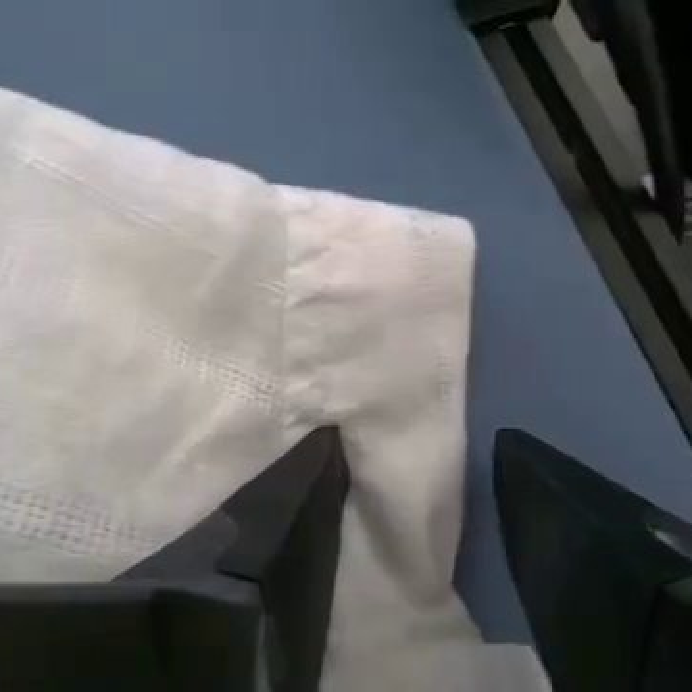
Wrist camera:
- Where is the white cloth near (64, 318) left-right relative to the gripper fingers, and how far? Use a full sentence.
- The arm's lateral step to align the jaws with the white cloth near (64, 318) is 5.9 cm to the left.
